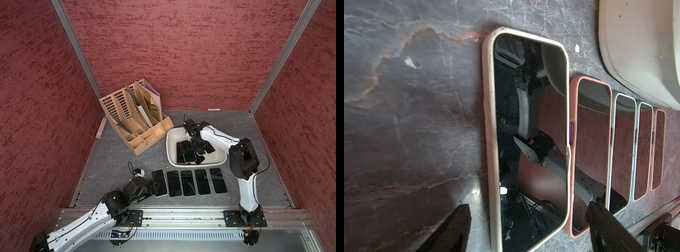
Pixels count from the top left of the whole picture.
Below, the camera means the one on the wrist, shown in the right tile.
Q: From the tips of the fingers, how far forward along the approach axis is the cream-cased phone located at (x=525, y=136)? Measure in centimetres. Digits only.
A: 4.1
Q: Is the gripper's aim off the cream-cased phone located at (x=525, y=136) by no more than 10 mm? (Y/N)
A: N
